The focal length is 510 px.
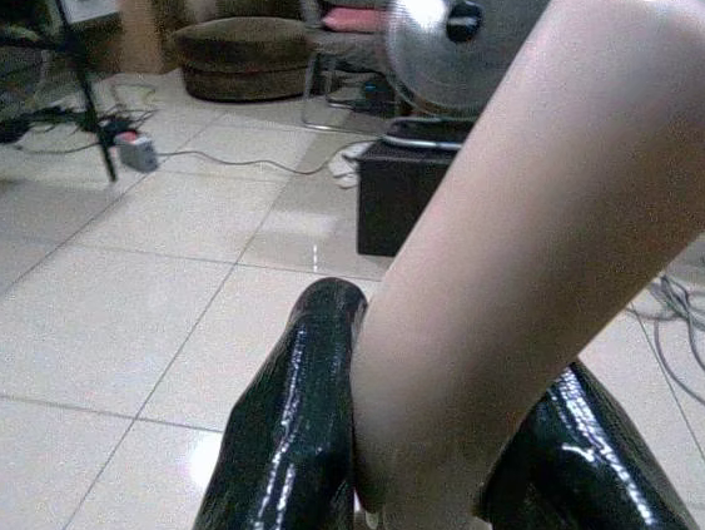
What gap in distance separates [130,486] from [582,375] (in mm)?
925

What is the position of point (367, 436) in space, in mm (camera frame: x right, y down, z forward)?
(2, 21, 63)

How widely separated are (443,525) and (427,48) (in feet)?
3.972

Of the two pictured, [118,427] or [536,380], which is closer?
[536,380]

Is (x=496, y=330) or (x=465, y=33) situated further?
(x=465, y=33)

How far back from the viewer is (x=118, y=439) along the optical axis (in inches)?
35.06

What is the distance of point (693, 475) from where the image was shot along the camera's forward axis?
0.832 metres

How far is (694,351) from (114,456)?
1.135 metres

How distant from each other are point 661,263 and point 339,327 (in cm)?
4.1

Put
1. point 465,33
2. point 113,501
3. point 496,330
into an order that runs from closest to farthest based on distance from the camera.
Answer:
point 496,330 → point 113,501 → point 465,33

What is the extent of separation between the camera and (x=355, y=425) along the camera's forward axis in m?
0.064

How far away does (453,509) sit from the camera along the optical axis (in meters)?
0.067

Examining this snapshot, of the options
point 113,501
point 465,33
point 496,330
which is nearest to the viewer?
point 496,330

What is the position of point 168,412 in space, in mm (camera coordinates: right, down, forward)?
(-335, 270, 932)

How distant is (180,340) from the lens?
3.497 feet

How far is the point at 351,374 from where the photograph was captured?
65 mm

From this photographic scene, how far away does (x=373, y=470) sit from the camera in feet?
0.213

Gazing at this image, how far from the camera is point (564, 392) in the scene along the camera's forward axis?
5.9cm

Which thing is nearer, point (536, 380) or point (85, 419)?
point (536, 380)

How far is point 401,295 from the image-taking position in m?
0.060

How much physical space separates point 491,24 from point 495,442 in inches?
47.69

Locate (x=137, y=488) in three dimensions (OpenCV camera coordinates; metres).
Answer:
(-0.348, 0.360, 0.827)
